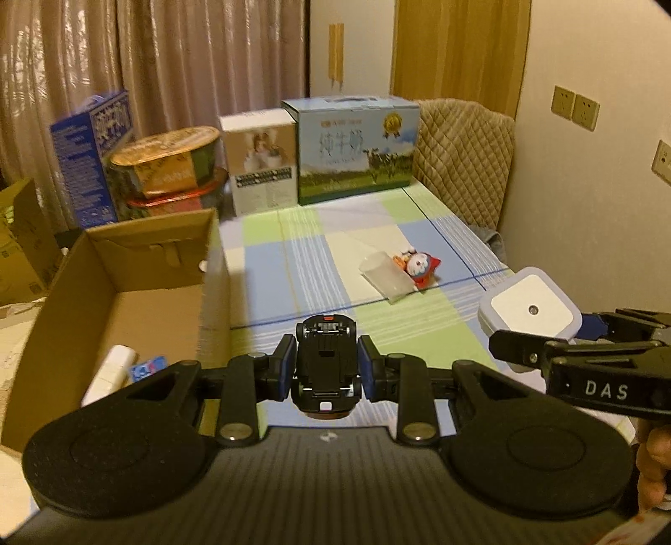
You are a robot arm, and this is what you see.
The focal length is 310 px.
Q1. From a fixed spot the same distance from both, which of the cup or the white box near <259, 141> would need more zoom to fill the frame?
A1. The cup.

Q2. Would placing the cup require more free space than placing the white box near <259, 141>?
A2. No.

